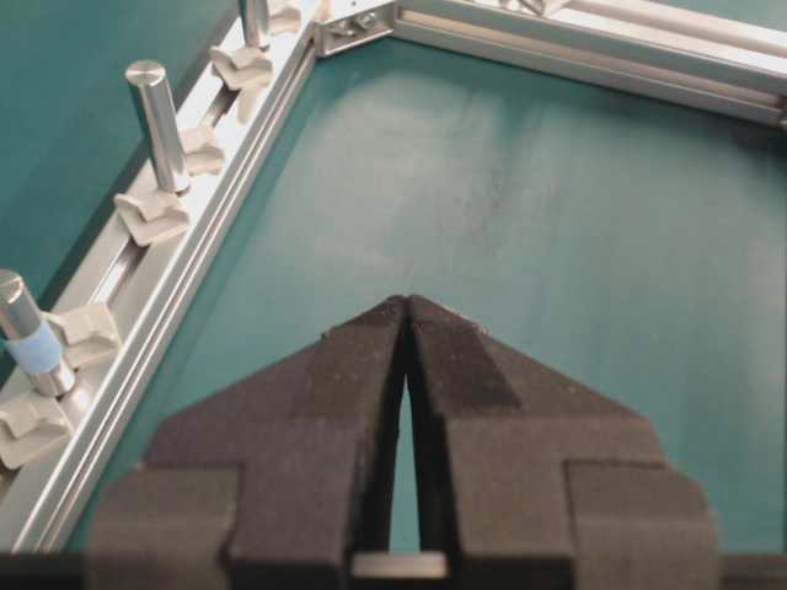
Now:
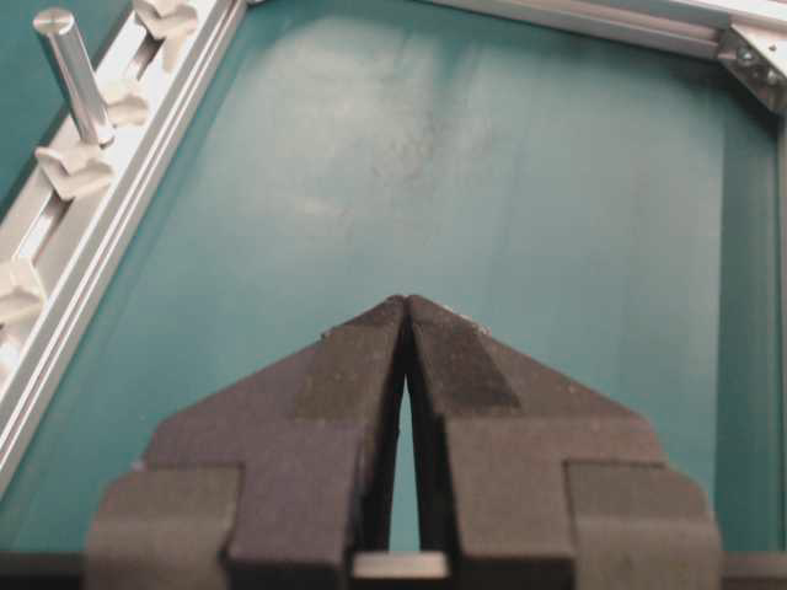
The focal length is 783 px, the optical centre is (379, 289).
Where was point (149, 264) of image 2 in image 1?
[217, 311]
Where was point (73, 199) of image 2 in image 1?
[149, 246]
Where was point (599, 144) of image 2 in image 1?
[661, 206]
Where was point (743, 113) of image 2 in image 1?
out of view
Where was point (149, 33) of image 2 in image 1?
[225, 84]
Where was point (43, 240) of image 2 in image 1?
[118, 285]
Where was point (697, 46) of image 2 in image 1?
[758, 111]
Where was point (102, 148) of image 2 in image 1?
[178, 196]
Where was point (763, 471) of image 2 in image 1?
out of view
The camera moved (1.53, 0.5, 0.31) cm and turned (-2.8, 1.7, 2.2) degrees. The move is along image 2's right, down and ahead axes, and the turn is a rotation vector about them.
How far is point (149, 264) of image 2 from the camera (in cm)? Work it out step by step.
Match in image 1: (217, 311)
Lens distortion: small
Corrected for the turn = (217, 311) rotated by (2.8, -1.7, -2.2) degrees = (193, 279)
Shift in x = 193 - 149 = 44 px
Pixels from centre = 193 - 379 = -186 px
Depth = (focal length · move right - pixels from centre · move ahead) / shift = (783 · 1.53 - (-186) · 0.31) / 44 = (1197.99 - (-57.66)) / 44 = 1255.65 / 44 = 28.5 cm
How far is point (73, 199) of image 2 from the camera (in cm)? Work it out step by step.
Match in image 1: (149, 246)
Lens distortion: small
Corrected for the turn = (149, 246) rotated by (2.8, -1.7, -2.2) degrees = (120, 216)
Shift in x = 120 - 73 = 47 px
Pixels from centre = 120 - 379 = -259 px
Depth = (focal length · move right - pixels from centre · move ahead) / shift = (783 · 1.53 - (-259) · 0.31) / 47 = (1197.99 - (-80.29)) / 47 = 1278.28 / 47 = 27.2 cm
